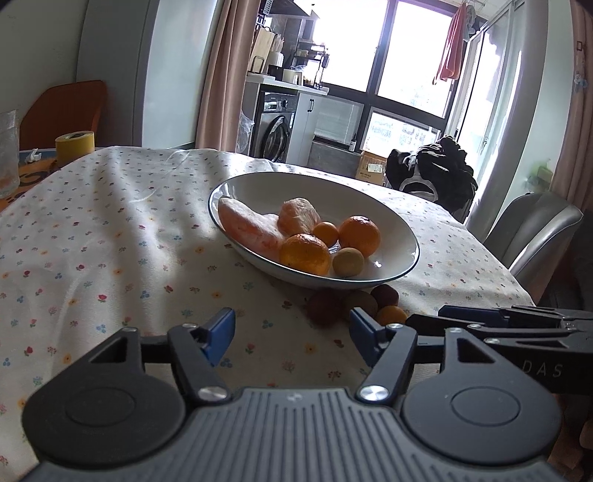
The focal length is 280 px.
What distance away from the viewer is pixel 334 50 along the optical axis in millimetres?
2301

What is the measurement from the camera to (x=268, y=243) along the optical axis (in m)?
0.214

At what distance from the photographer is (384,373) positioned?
0.219 feet

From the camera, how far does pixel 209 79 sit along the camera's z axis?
3.236ft

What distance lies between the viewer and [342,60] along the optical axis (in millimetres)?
2334

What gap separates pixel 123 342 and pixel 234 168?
37.1 cm

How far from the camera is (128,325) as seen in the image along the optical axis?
0.152m

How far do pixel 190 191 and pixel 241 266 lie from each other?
0.162m

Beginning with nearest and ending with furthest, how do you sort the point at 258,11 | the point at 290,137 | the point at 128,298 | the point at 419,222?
the point at 128,298, the point at 419,222, the point at 258,11, the point at 290,137

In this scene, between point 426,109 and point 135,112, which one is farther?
point 426,109

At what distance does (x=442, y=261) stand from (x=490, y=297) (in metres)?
0.079

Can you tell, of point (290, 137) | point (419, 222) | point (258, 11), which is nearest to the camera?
point (419, 222)

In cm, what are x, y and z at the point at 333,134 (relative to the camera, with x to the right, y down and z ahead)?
(43.1, -119.4, 272.8)

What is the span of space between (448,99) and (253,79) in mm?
1909

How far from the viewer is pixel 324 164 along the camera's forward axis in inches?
109.84

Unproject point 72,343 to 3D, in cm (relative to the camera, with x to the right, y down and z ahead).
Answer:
(-14.0, 6.1, 12.5)

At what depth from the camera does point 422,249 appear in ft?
1.079

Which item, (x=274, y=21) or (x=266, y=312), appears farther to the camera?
(x=274, y=21)

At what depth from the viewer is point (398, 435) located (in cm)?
4.3

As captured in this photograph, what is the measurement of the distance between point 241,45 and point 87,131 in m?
0.943

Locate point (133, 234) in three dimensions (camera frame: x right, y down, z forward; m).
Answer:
(-0.145, -0.012, 0.220)

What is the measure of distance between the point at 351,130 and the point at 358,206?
8.719ft

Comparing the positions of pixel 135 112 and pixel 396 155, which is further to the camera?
pixel 396 155
